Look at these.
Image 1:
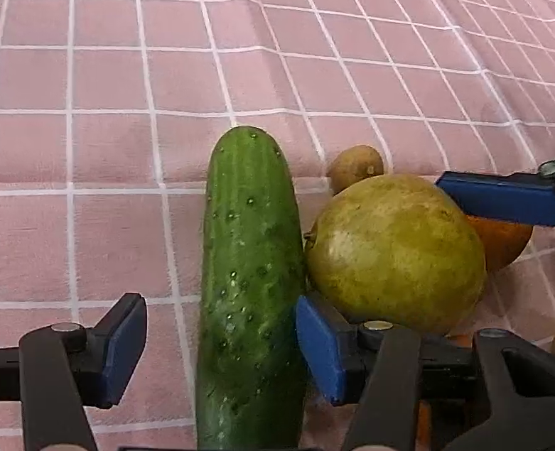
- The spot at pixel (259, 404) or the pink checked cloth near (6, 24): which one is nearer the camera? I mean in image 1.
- The spot at pixel (259, 404).
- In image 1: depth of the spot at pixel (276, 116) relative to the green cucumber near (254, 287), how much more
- 87 millimetres.
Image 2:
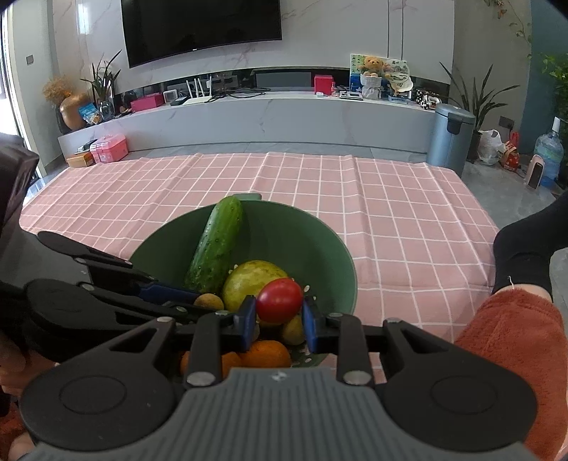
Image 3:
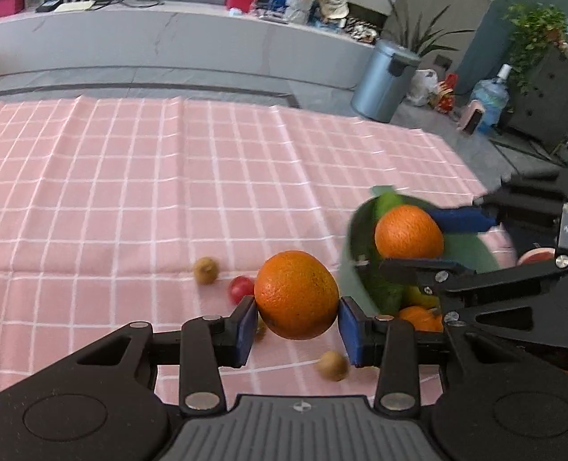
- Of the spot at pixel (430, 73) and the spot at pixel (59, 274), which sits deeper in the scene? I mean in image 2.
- The spot at pixel (430, 73).
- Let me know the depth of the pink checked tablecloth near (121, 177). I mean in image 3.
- 360 millimetres.
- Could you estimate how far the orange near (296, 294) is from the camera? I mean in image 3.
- 139 millimetres.
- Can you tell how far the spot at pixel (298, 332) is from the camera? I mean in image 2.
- 216 millimetres.
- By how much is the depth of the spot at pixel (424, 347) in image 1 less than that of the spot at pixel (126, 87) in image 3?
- 1156 millimetres.
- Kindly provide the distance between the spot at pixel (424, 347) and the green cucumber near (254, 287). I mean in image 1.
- 74 millimetres.
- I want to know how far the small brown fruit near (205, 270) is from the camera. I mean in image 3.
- 289 millimetres.
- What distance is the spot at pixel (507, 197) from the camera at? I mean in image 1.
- 181 millimetres.
